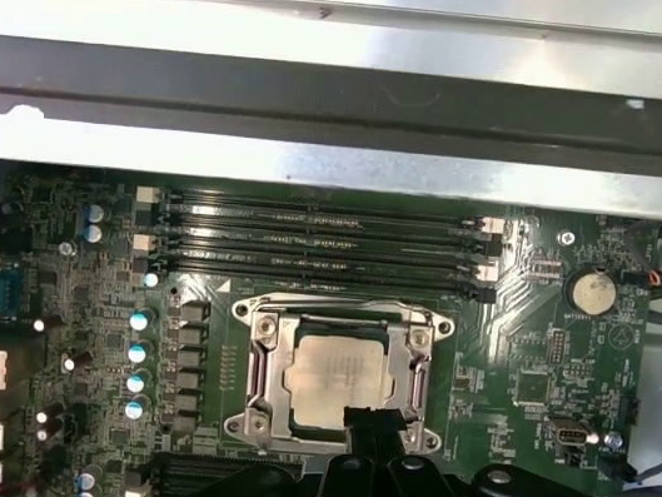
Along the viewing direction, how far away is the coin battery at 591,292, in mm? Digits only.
229
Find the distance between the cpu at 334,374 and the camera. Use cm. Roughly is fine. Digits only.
23
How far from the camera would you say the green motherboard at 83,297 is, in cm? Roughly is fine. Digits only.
23
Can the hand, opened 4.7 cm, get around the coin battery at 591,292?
Yes
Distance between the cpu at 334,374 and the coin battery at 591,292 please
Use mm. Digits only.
125
